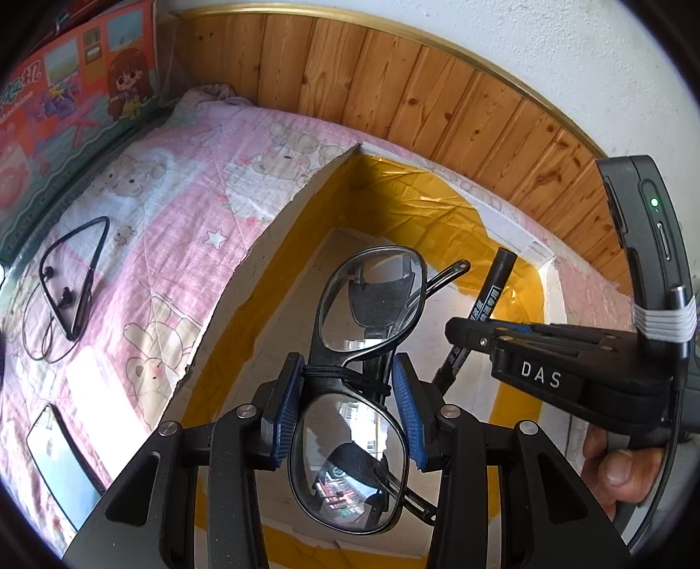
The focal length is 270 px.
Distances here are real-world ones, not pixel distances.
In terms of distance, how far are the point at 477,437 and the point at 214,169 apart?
15.71 inches

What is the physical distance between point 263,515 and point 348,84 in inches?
22.86

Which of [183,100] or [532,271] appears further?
[183,100]

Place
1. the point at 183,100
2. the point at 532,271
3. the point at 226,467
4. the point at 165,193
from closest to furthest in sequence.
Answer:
the point at 226,467
the point at 532,271
the point at 165,193
the point at 183,100

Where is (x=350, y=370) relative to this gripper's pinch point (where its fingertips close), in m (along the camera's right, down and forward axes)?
(0.002, -0.001, -0.020)

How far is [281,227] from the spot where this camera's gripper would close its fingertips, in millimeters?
88

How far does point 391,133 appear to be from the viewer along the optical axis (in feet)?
1.41

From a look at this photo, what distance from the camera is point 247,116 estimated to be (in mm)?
378

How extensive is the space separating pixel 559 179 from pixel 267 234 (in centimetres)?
53.9

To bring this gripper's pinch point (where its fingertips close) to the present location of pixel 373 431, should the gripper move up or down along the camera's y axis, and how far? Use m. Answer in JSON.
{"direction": "down", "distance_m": 0.020}

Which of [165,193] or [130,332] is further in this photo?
[165,193]

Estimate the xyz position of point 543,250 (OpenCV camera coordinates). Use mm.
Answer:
(190, -38, 208)

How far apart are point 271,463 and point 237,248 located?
0.24 metres

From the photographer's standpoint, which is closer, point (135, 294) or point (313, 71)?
point (135, 294)

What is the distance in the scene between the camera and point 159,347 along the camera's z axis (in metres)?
0.20

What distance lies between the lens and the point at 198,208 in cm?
28.1

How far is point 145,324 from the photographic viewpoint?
0.668 feet

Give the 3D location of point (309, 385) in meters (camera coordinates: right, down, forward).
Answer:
(-0.016, 0.040, 0.108)

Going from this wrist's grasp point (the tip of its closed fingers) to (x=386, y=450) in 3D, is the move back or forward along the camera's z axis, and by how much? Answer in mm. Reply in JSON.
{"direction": "back", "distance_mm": 43}

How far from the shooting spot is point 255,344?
0.20m

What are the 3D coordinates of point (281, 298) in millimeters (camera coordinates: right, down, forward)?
(-55, 7, 224)

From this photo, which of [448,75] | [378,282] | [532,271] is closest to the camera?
[378,282]

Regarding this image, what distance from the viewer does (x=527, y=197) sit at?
43.2 centimetres

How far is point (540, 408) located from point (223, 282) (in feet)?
0.99

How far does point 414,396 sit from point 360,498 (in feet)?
0.15

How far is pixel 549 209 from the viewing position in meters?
0.43

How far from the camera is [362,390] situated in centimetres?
10.7
